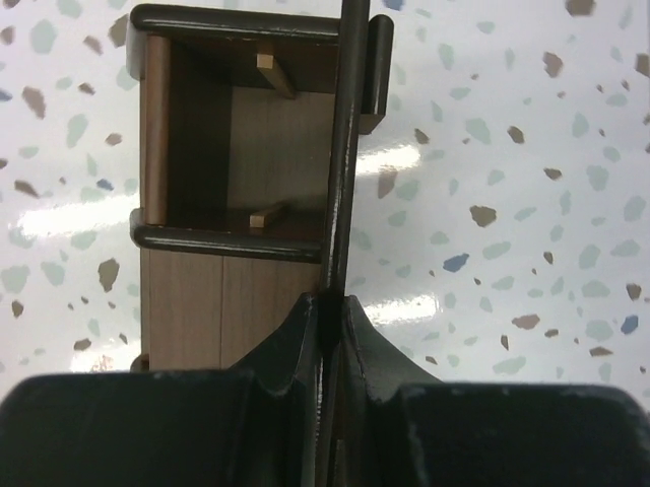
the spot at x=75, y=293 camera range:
0.288 m
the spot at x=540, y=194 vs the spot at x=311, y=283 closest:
the spot at x=311, y=283
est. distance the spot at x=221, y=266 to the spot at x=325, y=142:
0.105 m
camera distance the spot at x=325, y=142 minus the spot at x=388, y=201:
-0.059 m
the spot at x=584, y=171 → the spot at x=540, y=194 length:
0.034 m
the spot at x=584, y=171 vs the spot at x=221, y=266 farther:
the spot at x=584, y=171
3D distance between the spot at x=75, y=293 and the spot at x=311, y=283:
0.230 m
